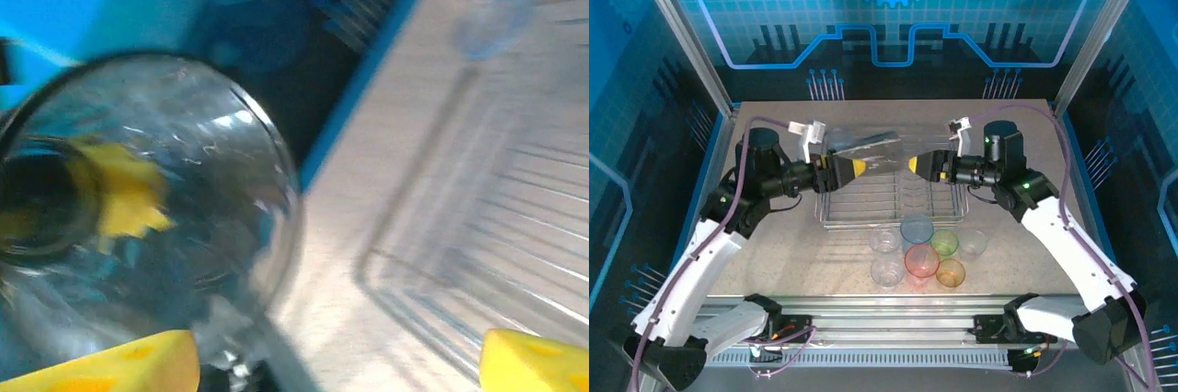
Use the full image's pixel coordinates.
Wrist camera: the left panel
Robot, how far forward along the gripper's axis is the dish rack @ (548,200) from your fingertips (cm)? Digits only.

29.8

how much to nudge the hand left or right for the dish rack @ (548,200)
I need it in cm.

20.6 to the right

